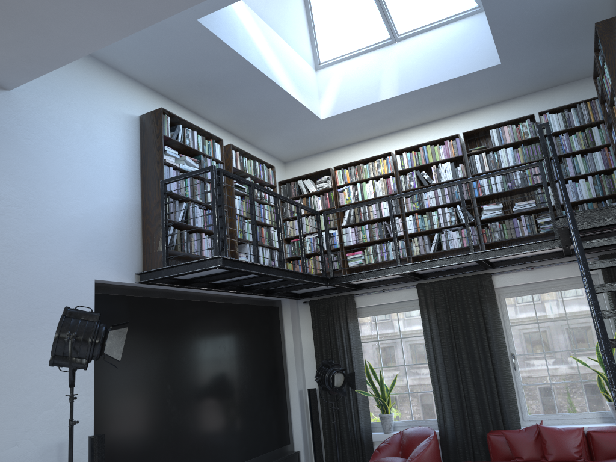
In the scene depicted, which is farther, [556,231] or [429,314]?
[429,314]

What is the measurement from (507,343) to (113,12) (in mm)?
5518

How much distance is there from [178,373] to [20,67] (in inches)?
124

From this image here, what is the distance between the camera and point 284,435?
22.3ft

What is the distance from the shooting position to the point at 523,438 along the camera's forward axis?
18.1ft

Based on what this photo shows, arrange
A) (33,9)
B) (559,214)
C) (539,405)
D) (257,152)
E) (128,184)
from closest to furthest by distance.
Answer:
(33,9) → (559,214) → (128,184) → (539,405) → (257,152)

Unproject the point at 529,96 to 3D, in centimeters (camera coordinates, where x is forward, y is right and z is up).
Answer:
(673, 279, 143)

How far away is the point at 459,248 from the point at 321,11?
3310 mm

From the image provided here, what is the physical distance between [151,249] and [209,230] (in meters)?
0.75

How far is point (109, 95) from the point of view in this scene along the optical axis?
5.10 m

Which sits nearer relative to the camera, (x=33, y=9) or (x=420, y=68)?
(x=33, y=9)

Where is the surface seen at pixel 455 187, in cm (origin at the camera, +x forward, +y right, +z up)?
(667, 184, 28)

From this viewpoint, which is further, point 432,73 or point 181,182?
point 432,73

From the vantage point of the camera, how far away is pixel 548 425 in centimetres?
604

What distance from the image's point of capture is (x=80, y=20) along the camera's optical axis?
11.2 ft

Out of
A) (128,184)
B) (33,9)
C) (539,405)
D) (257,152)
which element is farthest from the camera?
(257,152)

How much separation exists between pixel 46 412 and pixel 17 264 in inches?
43.0

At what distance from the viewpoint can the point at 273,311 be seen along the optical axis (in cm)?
720

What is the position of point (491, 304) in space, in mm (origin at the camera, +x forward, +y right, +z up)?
(6348, 2188, -1132)

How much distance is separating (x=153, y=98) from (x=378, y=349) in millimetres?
4252

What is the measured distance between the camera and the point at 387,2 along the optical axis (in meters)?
6.22

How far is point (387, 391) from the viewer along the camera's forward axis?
6.83 m

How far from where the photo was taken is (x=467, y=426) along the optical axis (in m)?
6.18
